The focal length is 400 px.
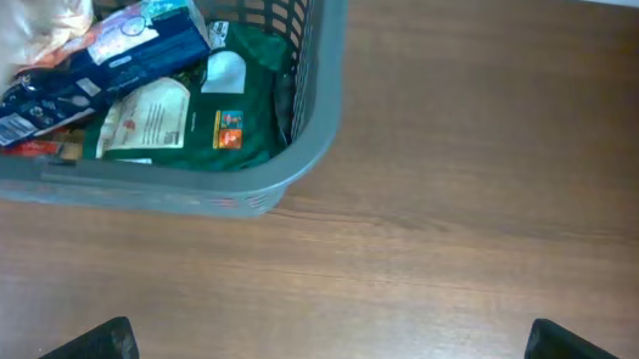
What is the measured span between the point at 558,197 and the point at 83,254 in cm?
64.1

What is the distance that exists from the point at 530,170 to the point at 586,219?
103 millimetres

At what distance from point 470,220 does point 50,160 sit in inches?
18.75

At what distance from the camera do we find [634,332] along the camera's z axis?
0.50 m

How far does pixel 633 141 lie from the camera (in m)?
0.59

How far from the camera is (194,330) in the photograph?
47.2cm

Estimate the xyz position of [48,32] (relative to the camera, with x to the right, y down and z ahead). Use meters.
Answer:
(-0.290, -0.157, 0.434)

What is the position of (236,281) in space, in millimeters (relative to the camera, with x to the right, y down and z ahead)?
(-103, 128, 492)

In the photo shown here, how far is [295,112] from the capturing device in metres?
0.43

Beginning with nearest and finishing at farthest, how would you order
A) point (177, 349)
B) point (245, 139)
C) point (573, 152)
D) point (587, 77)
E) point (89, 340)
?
point (89, 340), point (245, 139), point (177, 349), point (573, 152), point (587, 77)

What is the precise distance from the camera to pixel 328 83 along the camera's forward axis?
0.27 m

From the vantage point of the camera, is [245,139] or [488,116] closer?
[245,139]

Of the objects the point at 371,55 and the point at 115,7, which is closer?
the point at 115,7

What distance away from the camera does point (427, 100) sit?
1.931 ft

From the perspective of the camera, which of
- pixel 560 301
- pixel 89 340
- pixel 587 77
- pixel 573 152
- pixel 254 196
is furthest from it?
pixel 587 77

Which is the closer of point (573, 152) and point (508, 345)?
point (508, 345)

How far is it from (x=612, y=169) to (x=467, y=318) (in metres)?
0.33

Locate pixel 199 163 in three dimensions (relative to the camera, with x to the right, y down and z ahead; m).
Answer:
(-0.121, -0.016, 0.405)

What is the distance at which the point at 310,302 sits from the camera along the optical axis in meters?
0.49

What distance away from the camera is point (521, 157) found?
1.866 feet

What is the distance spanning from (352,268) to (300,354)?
4.83 inches

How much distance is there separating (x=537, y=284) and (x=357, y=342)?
0.839 feet

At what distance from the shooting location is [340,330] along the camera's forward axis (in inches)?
18.93
